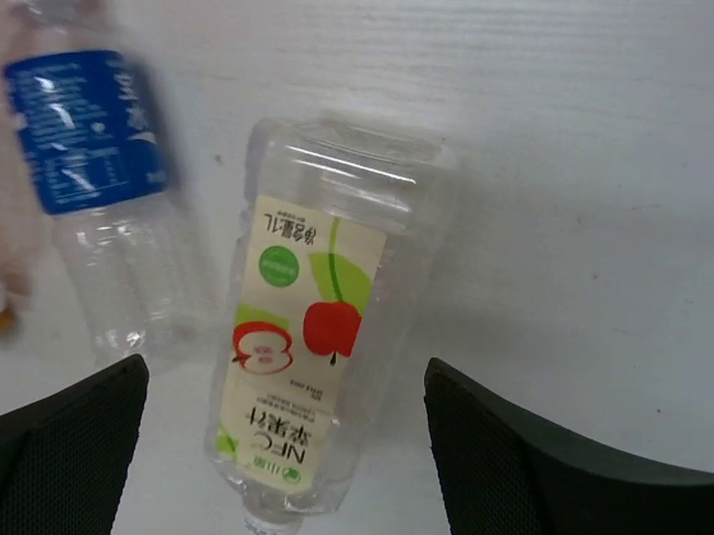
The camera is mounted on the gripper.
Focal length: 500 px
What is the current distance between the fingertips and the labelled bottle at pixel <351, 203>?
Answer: approx 7 cm
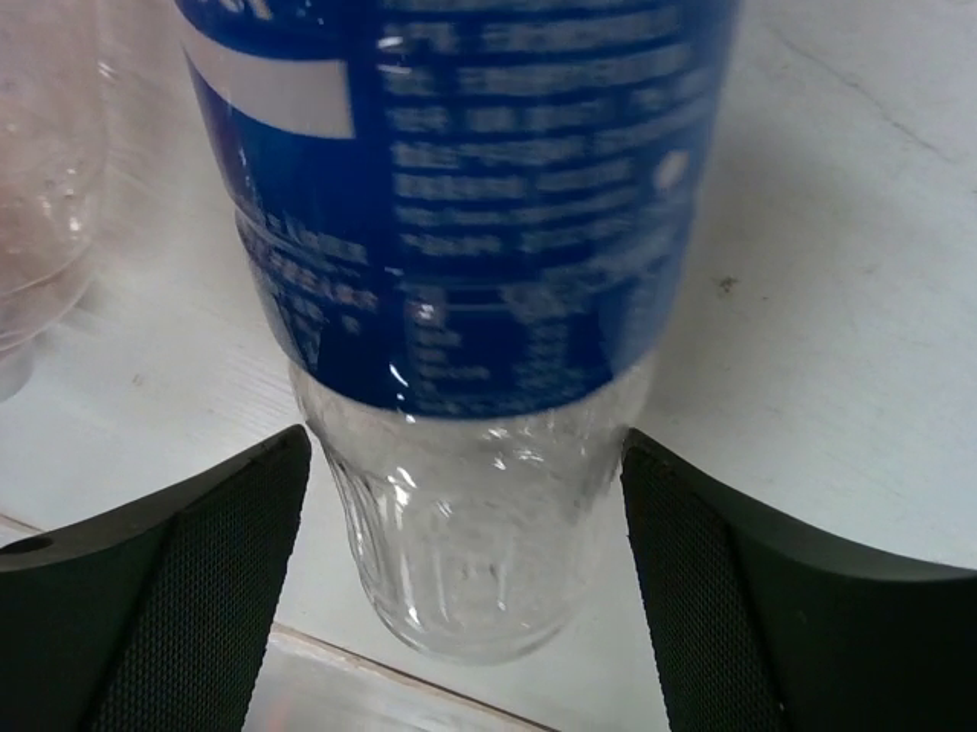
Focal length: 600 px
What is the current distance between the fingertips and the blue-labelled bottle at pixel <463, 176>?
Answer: approx 7 cm
